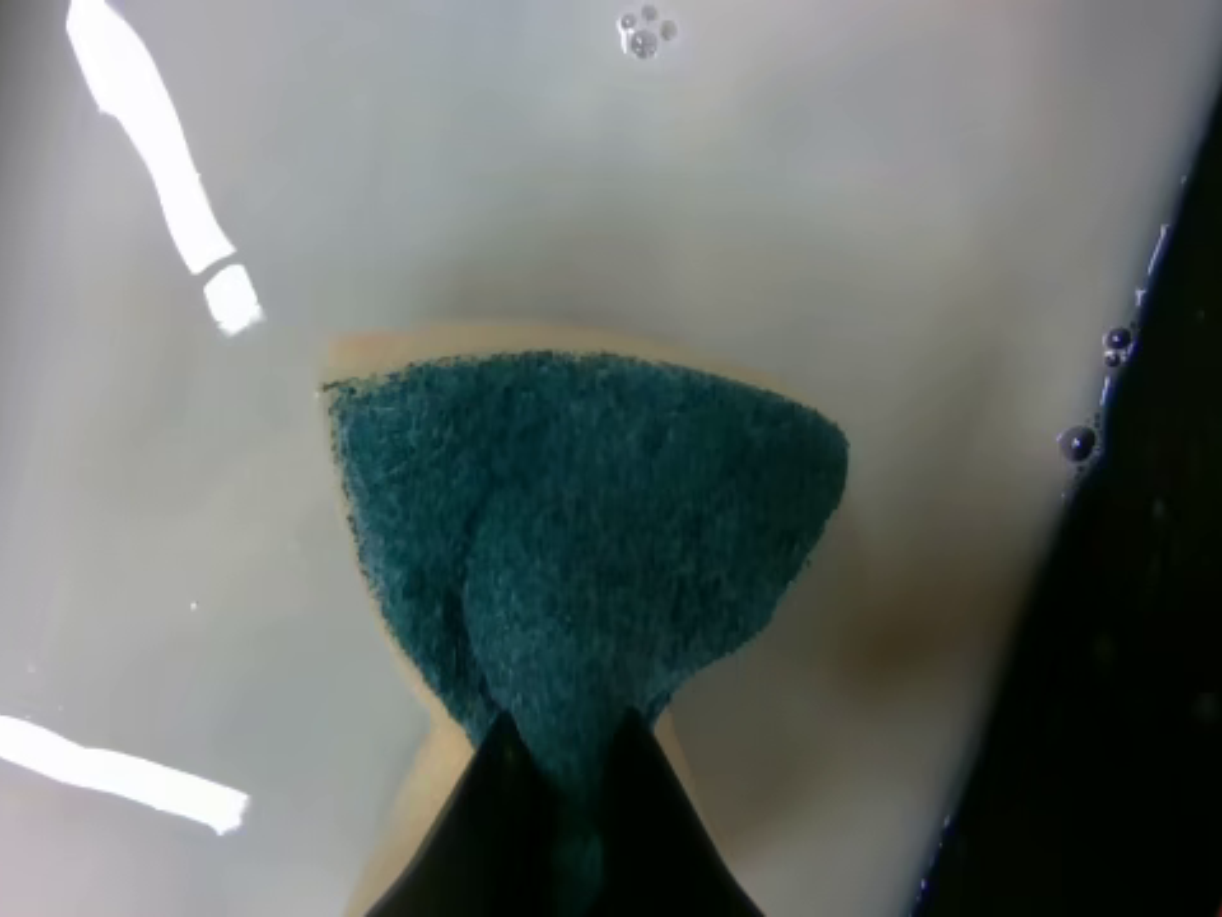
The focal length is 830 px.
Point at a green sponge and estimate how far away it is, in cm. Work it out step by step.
Pixel: (591, 492)
Endpoints: (412, 366), (726, 653)
Size in the image = √((726 - 412)² + (653 - 366)²) = 425 px
Actual size ≈ 5.3 cm
Depth = focal length · actual size / size in the image = 830 · 5.3 / 425 = 10.4 cm
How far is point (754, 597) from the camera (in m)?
0.106
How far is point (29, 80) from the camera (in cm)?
10.9
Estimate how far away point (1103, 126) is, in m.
0.121
